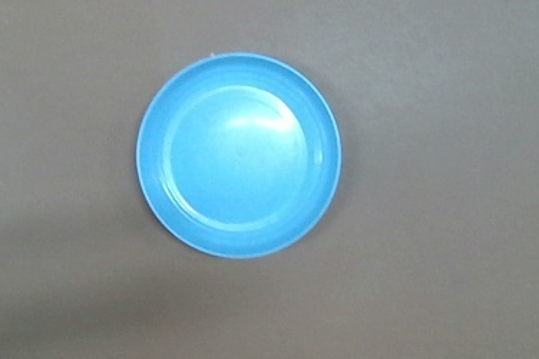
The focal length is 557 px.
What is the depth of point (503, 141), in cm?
55.1
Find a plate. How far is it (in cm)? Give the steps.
Position in the image: (240, 151)
Edges: (136, 156), (342, 156)
Apparent span = 342 - 136 = 206 px
Physical span ≈ 19.9 cm
Depth = focal length × physical span / apparent span = 557 × 19.9 / 206 = 53.8 cm
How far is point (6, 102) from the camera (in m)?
0.560
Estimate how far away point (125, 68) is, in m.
0.555
